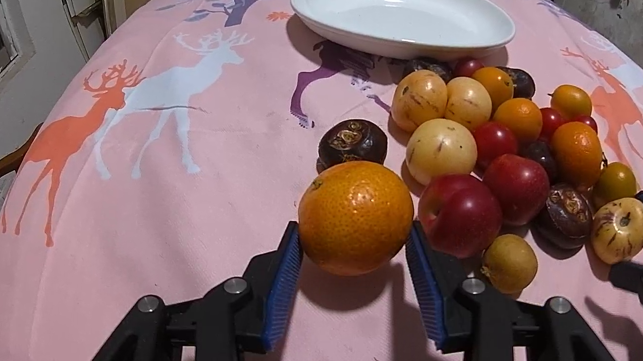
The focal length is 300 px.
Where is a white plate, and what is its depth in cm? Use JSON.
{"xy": [405, 17], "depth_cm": 33.3}
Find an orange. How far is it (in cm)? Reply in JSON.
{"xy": [356, 212], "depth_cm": 9.9}
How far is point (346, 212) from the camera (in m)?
0.099
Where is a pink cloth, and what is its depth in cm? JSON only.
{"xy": [199, 176], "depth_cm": 16.6}
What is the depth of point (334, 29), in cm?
23.3
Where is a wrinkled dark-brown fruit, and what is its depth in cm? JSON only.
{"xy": [353, 139], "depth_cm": 16.6}
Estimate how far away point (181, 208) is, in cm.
14.9
